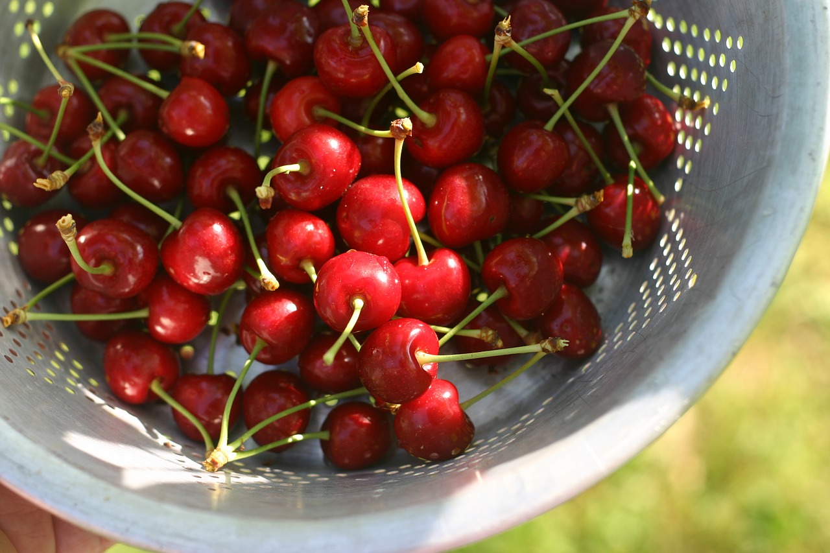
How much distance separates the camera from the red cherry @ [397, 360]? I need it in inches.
9.4 in
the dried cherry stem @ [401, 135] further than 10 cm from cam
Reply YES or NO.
YES
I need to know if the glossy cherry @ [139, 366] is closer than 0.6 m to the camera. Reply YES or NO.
YES
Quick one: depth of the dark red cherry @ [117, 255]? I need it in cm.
26.1 cm
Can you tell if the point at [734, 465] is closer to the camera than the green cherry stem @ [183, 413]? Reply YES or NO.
NO
